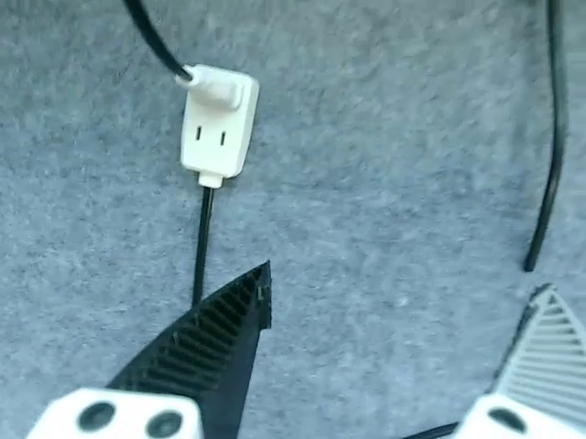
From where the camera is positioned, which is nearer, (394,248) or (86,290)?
(394,248)

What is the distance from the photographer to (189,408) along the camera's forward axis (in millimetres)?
75

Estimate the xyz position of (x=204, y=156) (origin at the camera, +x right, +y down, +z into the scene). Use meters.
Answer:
(-0.041, -0.030, 0.195)

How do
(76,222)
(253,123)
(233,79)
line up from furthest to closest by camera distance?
1. (76,222)
2. (253,123)
3. (233,79)

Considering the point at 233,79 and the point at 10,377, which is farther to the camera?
the point at 10,377

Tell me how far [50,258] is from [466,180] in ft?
0.749

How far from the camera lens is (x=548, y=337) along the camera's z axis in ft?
0.301

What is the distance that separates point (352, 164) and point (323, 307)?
78mm

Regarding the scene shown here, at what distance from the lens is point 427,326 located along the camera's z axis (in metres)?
0.217

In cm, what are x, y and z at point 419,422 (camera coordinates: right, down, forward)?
(7.0, 11.1, 22.9)

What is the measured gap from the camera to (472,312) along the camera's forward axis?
212 mm

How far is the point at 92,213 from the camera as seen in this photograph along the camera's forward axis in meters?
0.229

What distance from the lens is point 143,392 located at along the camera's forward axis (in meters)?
0.081

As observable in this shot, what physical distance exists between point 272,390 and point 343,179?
0.126m

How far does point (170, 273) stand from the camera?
23.0cm

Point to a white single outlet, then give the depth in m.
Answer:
(214, 136), 0.191 m

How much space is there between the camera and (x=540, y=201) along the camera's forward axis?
197mm

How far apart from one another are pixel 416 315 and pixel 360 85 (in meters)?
0.119
